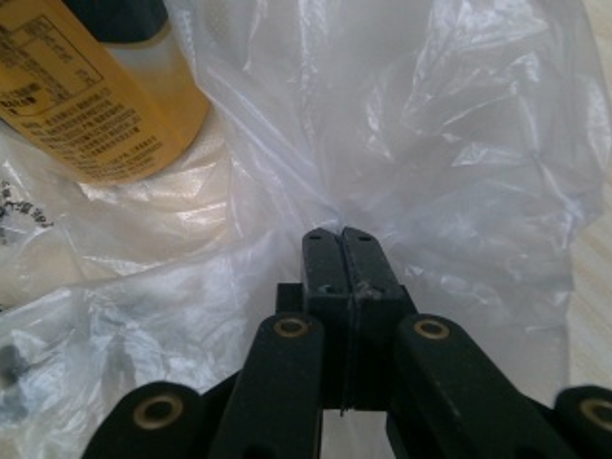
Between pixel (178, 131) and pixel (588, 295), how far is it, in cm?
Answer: 12.0 cm.
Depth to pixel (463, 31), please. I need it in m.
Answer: 0.113 m.
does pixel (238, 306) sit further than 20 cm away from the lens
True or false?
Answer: False.
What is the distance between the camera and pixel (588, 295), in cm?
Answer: 11.4 cm.
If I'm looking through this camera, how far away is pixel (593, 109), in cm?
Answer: 11.7 cm.
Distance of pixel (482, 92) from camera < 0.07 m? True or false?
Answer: False.
